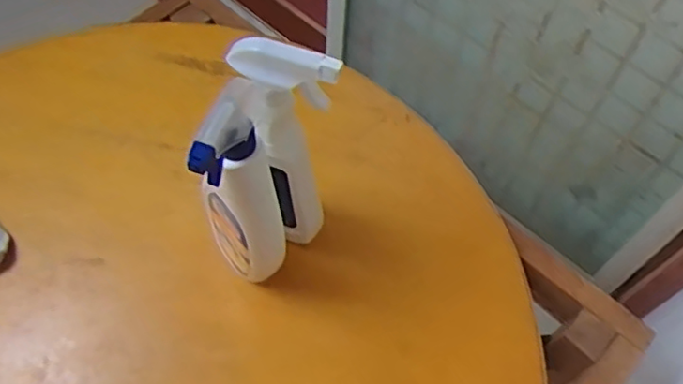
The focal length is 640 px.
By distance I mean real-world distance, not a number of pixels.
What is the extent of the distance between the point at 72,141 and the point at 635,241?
40.65 inches

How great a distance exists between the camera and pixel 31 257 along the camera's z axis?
0.705 metres

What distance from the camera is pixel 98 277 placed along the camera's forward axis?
685 mm

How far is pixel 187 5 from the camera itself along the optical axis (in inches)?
37.90

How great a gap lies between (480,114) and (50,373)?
1.040 meters

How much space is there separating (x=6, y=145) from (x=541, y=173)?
3.409ft

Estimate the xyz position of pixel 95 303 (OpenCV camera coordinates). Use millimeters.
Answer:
(-256, 117, 664)

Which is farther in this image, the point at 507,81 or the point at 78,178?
the point at 507,81

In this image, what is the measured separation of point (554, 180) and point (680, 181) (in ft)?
1.003

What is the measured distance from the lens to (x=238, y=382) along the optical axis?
24.60 inches

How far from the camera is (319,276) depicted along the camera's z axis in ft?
2.223

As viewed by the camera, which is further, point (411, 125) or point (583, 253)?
point (583, 253)

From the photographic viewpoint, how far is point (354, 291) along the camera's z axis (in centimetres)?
67.4

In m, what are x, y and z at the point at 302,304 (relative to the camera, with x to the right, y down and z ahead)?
(-0.040, 0.117, 0.660)

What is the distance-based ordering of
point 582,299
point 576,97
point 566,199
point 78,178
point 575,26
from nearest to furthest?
point 582,299 → point 78,178 → point 575,26 → point 576,97 → point 566,199

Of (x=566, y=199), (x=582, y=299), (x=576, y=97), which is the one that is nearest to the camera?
(x=582, y=299)

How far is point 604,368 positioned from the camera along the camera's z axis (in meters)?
0.677

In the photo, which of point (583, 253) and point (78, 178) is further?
point (583, 253)

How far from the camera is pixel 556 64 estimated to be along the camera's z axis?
1162mm

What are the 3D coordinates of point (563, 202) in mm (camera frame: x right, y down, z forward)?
(486, 24, 1401)

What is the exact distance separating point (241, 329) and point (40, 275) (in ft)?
0.760

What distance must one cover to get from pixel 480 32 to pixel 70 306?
889 mm

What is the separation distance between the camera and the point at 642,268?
126.9cm
